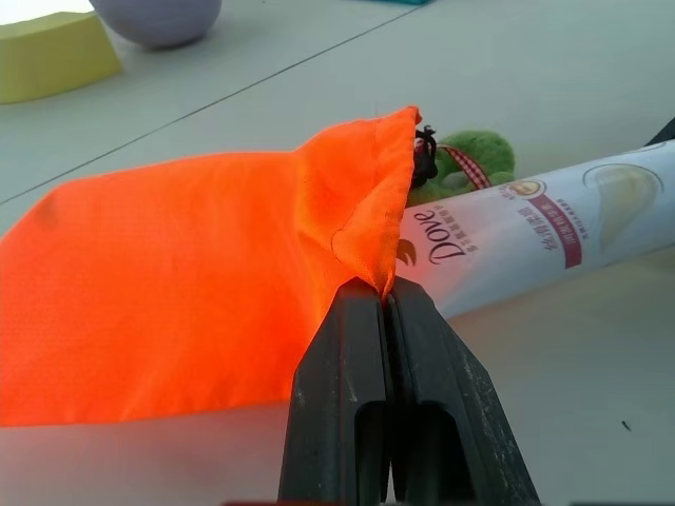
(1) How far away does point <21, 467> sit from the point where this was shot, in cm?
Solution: 14.1
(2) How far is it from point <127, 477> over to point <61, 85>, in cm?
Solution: 38.8
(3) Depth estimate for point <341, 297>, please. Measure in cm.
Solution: 8.3
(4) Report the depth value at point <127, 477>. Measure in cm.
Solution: 13.5
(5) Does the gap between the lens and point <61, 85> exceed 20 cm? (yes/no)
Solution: yes
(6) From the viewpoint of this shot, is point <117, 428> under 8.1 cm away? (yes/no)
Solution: no
